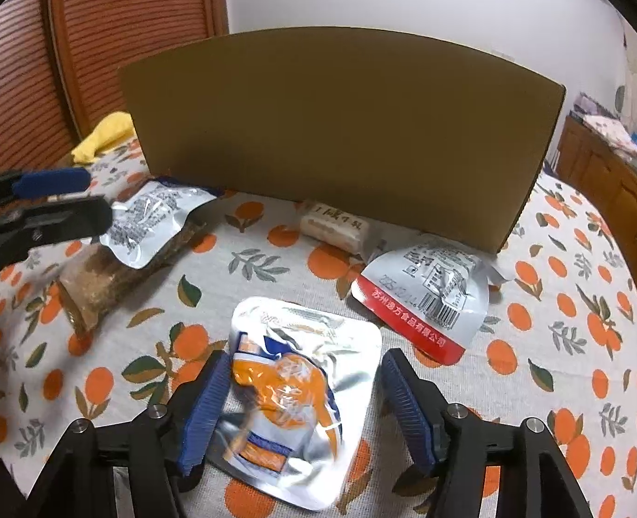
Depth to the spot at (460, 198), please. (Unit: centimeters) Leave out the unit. 15.2
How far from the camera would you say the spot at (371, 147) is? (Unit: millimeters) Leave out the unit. 152
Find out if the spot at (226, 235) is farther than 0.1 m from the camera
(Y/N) Y.
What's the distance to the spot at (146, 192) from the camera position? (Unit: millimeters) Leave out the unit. 166
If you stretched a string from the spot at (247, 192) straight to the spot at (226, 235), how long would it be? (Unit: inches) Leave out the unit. 1.9
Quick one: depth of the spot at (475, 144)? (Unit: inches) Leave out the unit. 4.9
